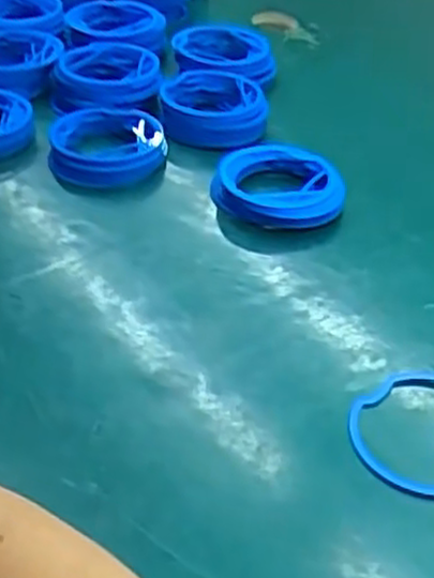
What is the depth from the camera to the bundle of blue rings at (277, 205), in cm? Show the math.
Edge pixels: (210, 187), (346, 187)
Actual span across the view ≈ 11.1 cm
Span in pixels = 346 - 210 = 136 px
Focal length ≈ 820 px
Depth = focal length · actual span / span in pixels = 820 · 11.1 / 136 = 66.9 cm
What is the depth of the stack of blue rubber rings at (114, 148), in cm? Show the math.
Edge pixels: (49, 150), (167, 150)
Actual span across the view ≈ 10.0 cm
Span in pixels = 167 - 49 = 118 px
Depth = focal length · actual span / span in pixels = 820 · 10.0 / 118 = 69.5 cm
